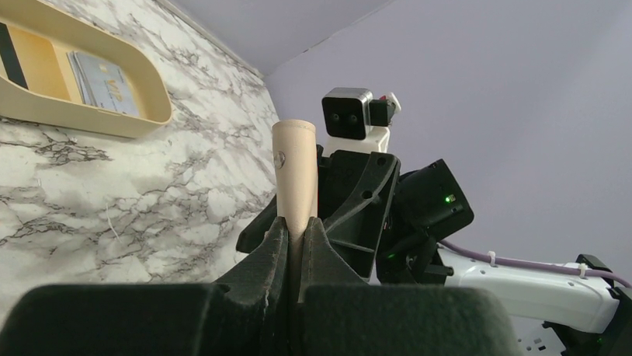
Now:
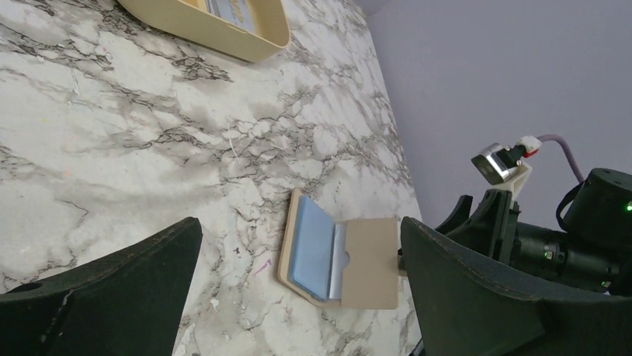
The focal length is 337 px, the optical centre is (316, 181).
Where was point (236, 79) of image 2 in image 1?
[116, 157]
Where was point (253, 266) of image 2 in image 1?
hidden
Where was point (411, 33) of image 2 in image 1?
[305, 90]
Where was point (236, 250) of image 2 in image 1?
hidden
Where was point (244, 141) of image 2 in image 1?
[126, 219]
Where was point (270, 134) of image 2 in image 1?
[157, 207]
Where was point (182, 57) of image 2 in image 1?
[49, 143]
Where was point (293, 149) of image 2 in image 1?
[184, 217]
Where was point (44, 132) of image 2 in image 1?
out of view
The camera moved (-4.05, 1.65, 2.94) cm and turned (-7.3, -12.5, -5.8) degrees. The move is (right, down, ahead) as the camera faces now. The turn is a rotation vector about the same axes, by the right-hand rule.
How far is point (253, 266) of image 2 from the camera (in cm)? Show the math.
Match in image 1: hidden, so can't triangulate
Estimated depth ≈ 29.2 cm
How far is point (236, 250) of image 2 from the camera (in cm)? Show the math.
Match in image 1: hidden, so can't triangulate
Estimated depth ≈ 28.0 cm
